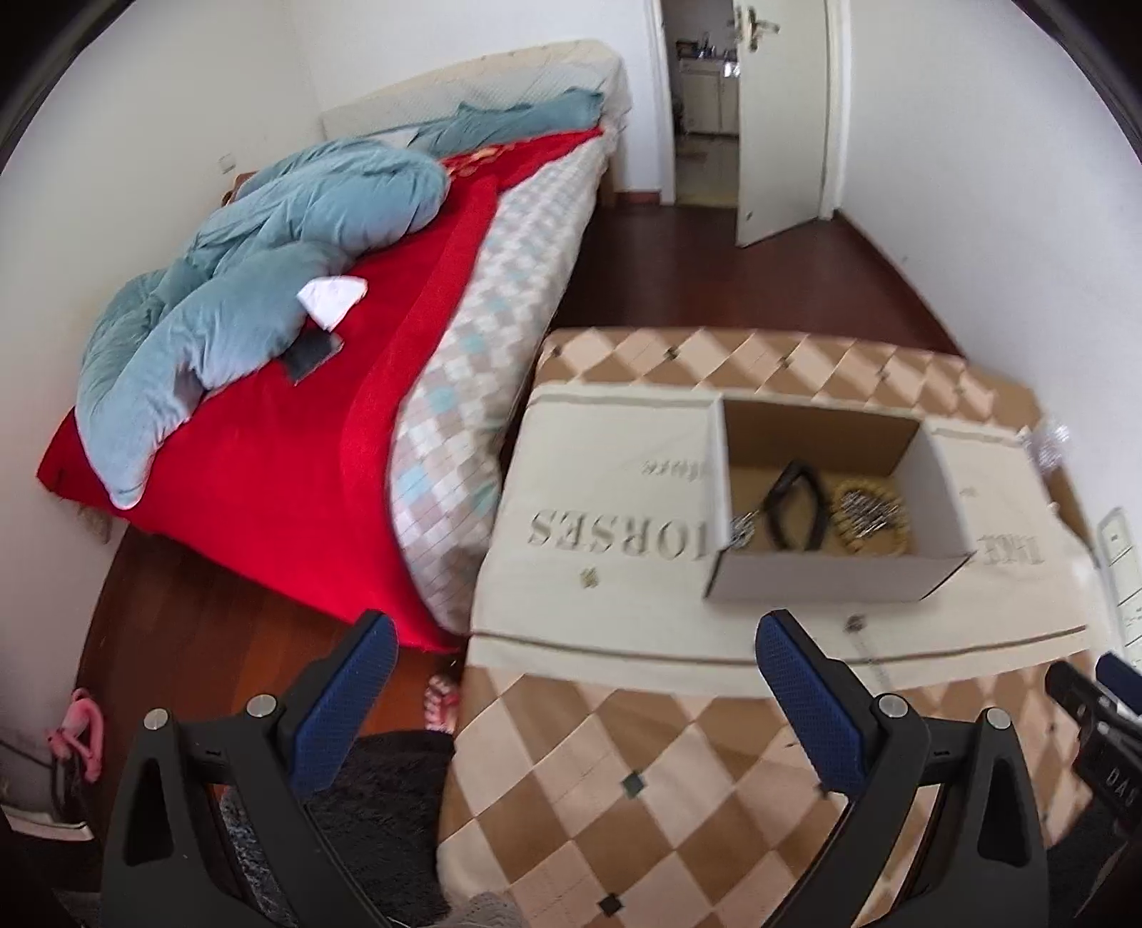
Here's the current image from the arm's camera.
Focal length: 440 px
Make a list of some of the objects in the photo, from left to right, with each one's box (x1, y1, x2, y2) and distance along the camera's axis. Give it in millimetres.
1. red blanket: [38, 130, 598, 650]; 382 mm
2. bed: [38, 41, 630, 650]; 355 mm
3. black smartphone: [279, 328, 343, 385]; 455 mm
4. white tissue: [297, 276, 368, 331]; 468 mm
5. white cardboard box: [705, 397, 976, 603]; 315 mm
6. black bracelet: [762, 460, 829, 551]; 289 mm
7. beaded bracelet: [832, 478, 909, 555]; 295 mm
8. silver chain: [844, 614, 892, 692]; 248 mm

